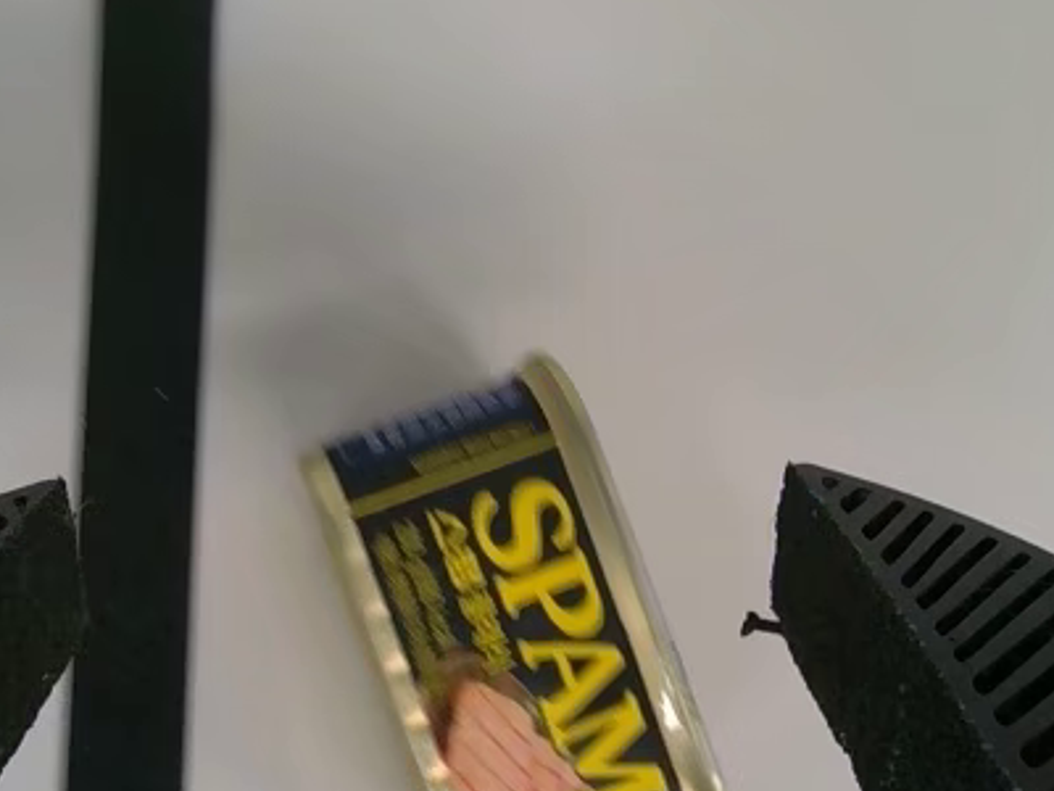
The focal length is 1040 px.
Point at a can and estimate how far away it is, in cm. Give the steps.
Pixel: (486, 555)
Endpoints: (385, 685), (649, 586)
Size in the image = √((649 − 385)² + (685 − 586)²) = 282 px
Real size ≈ 4.9 cm
Distance from the camera = focal length × real size / size in the image = 1040 × 4.9 / 282 = 18.1 cm
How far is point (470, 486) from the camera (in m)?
0.18
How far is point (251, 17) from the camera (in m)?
0.23
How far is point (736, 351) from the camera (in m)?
0.25
